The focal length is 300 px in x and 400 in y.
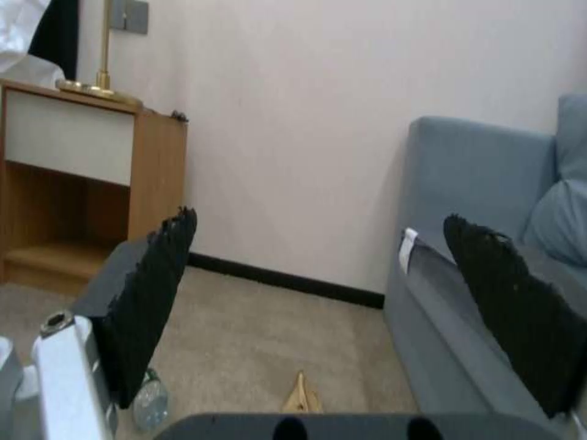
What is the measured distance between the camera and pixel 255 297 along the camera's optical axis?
109.0 cm

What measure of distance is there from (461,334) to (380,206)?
679 mm

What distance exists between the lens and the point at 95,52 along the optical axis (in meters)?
1.170

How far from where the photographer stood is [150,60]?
1166 millimetres

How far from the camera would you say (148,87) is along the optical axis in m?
1.175

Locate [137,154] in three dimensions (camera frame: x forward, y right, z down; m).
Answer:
(0.817, -0.433, -0.139)

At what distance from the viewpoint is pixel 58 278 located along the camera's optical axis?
873mm

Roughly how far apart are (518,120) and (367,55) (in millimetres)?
589

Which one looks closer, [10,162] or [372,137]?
[10,162]

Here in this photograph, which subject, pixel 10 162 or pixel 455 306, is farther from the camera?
pixel 10 162

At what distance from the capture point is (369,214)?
1172mm

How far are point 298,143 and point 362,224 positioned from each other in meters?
0.351

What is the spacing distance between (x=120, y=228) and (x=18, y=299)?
38.1 centimetres

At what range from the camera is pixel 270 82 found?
1.150m

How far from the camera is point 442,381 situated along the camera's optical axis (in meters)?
0.581

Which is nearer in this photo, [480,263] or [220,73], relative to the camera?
[480,263]

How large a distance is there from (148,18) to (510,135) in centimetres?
133.7

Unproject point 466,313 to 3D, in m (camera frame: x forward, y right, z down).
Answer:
(0.507, 0.295, 0.119)

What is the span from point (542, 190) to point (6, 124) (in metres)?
1.569

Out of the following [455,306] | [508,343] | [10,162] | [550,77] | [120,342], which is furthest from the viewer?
[550,77]

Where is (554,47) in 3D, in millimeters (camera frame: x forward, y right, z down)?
(1066, 937, -470)

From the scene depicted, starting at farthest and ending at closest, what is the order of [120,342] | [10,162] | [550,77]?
[550,77] → [10,162] → [120,342]

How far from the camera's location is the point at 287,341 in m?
0.883
